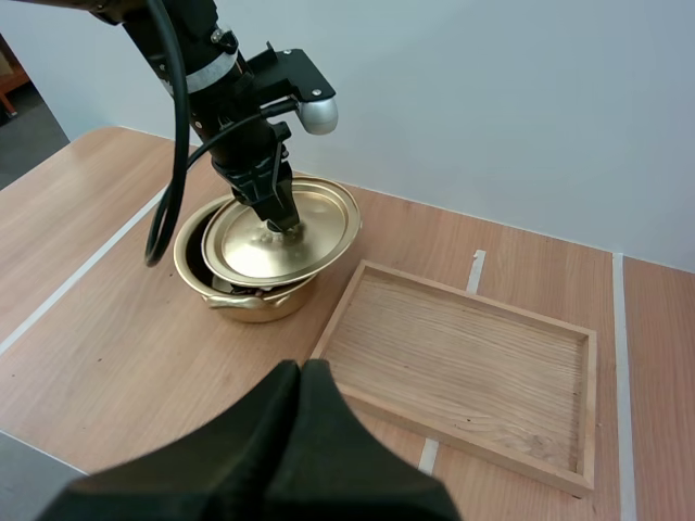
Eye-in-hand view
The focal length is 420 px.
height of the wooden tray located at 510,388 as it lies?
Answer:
23 millimeters
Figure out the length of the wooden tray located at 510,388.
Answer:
260 millimeters
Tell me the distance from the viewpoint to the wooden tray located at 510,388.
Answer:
410 millimeters
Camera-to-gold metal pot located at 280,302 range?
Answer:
420 millimeters
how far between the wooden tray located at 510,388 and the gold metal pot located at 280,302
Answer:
240 millimeters
